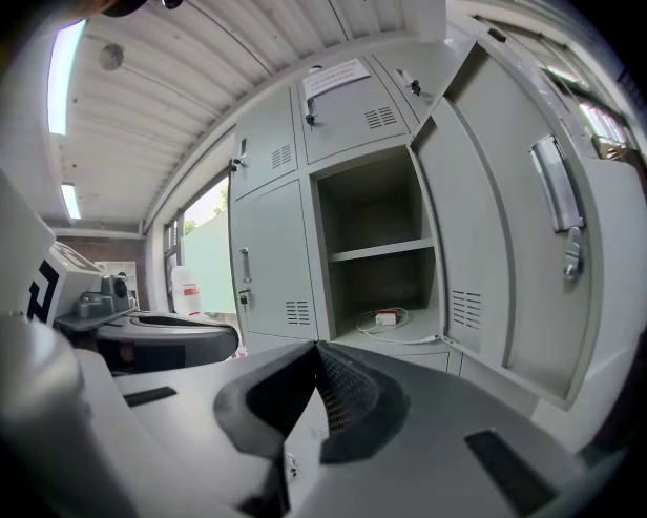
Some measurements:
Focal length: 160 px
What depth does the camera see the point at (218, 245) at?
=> Depth: 1668 mm.
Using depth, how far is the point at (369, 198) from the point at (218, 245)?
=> They're about 1768 mm apart.
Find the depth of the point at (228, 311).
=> Around 1603 mm.
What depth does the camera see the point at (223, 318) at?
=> Roughly 1649 mm.
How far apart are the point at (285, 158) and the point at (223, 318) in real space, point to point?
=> Roughly 1940 mm in a straight line.
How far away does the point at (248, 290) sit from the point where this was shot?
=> Looks like 451 mm.
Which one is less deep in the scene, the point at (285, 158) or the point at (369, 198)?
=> Looks like the point at (285, 158).
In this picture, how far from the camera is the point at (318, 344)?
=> About 102 mm from the camera.
